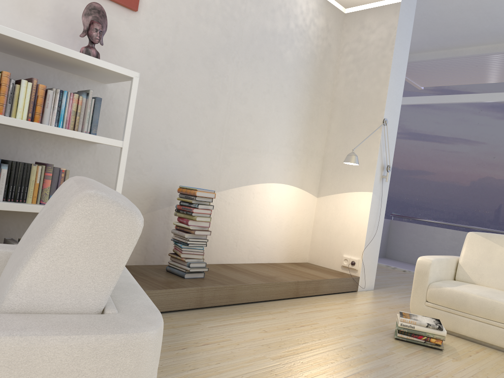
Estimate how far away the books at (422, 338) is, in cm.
319.6
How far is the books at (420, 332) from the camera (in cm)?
319.4
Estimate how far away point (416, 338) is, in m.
3.19
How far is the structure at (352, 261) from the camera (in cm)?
479.9
